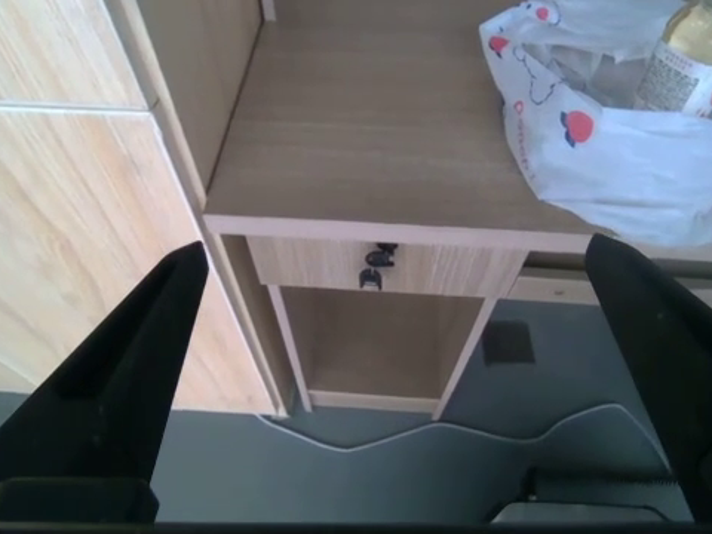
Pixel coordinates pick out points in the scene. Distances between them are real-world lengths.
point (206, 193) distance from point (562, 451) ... 921 mm
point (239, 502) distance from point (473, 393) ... 542 mm
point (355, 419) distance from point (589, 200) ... 765 mm
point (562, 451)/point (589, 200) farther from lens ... point (562, 451)
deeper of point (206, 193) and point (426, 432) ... point (426, 432)
